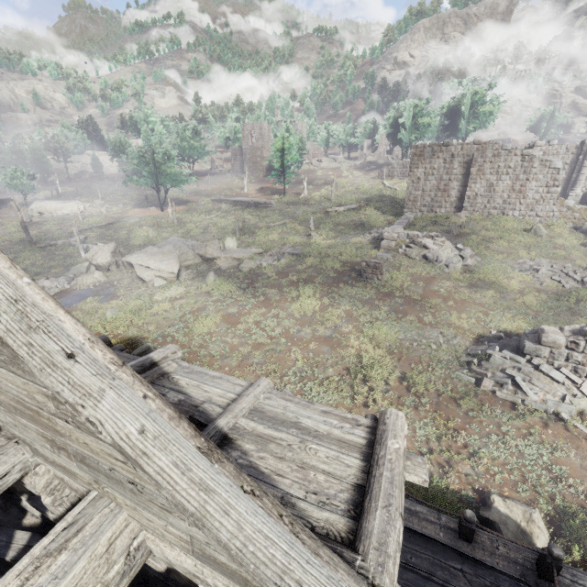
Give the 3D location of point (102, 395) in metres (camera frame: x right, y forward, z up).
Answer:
(-1.31, 2.01, -0.70)

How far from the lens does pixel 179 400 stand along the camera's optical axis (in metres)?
4.63

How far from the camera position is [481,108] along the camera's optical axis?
4734 centimetres

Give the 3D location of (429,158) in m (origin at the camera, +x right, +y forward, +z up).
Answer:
(12.37, 26.66, 12.29)

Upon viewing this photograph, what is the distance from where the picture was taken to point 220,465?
2.10 metres

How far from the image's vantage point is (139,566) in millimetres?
3008

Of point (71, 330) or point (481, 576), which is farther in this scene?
point (481, 576)

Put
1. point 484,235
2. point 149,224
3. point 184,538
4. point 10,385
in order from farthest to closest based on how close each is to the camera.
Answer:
1. point 149,224
2. point 484,235
3. point 10,385
4. point 184,538

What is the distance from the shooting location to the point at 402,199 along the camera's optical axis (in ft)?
119

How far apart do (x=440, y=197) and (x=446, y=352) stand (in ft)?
67.1

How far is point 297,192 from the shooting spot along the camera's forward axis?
5069 centimetres

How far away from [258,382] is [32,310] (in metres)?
3.53

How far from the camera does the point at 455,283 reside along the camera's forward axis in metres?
16.7

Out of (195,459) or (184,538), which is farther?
(184,538)

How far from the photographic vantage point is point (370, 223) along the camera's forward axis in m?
29.0

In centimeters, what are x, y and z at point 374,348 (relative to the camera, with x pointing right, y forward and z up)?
(345, 1246, -236)

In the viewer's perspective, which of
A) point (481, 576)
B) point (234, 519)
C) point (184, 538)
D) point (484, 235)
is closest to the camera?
point (234, 519)

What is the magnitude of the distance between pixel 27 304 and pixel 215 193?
197 feet

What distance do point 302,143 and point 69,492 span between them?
64777mm

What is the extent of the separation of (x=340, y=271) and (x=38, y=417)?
53.8 feet

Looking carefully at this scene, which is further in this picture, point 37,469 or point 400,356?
point 400,356

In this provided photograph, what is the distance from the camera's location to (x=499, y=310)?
14586 millimetres

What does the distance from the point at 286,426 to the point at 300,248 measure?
1963 centimetres
